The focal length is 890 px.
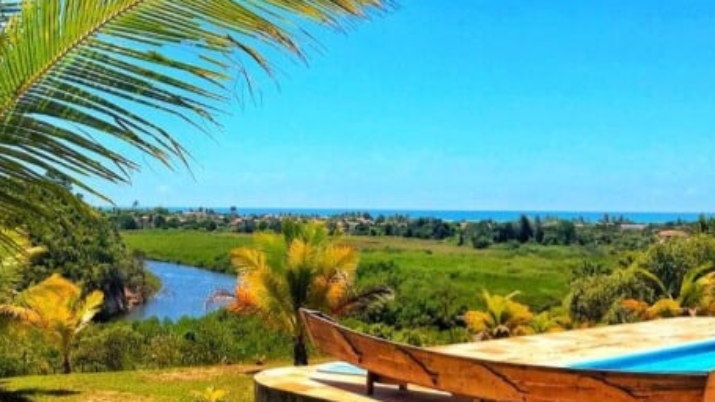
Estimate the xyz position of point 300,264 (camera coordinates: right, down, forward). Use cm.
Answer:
(-92, 102, 1427)

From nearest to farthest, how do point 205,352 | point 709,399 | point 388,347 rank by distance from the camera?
point 709,399 < point 388,347 < point 205,352

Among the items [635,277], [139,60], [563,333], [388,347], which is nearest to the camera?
[139,60]

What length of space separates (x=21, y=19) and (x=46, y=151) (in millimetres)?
503

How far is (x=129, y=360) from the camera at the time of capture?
18.1 meters

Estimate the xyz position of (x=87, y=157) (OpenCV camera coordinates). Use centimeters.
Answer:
(-102, -16, 327)

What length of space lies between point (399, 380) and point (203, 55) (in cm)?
571

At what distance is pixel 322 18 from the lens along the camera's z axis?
331 cm

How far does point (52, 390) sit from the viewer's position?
1300 cm

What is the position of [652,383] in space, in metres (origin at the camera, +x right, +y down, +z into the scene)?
(2.11, 1.31, 6.66)

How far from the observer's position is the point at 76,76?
3148 mm

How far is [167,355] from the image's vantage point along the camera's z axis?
17.9m

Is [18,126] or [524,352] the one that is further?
[524,352]

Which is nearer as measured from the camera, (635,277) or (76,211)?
(76,211)

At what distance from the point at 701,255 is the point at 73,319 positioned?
14.5 metres

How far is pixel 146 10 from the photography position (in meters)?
3.14

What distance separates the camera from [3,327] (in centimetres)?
1264

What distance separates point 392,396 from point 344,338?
710 mm

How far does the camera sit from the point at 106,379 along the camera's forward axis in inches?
567

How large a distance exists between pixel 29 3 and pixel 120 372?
42.9 feet

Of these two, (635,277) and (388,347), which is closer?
(388,347)

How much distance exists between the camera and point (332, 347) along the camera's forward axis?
9084mm

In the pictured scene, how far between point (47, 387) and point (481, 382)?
8.35 metres
